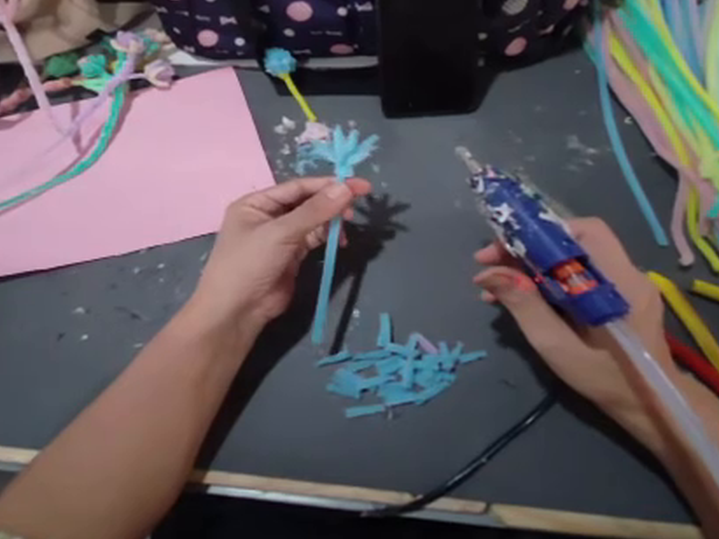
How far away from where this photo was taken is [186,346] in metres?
0.318

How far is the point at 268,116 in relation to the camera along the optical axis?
0.450m

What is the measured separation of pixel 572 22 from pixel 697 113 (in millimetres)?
157

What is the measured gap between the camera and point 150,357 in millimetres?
317

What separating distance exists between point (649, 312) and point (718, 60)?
12.34 inches

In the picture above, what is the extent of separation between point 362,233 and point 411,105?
0.146m

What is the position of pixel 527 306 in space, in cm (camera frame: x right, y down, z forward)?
(8.0, 2.1, 28.4)

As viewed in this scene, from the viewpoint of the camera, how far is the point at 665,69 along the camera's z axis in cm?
41.4

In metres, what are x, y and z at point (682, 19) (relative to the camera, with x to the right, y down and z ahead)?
(0.280, -0.285, 0.448)

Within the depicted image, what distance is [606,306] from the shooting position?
9.62 inches

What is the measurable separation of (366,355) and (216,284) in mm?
121

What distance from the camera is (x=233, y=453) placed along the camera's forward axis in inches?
14.56

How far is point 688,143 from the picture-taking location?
39.8 centimetres

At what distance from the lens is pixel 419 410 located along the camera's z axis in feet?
1.213

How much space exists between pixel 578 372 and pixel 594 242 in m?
0.083

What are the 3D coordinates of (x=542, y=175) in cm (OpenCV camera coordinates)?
(13.9, -9.5, 42.2)

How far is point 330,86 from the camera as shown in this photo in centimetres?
45.8
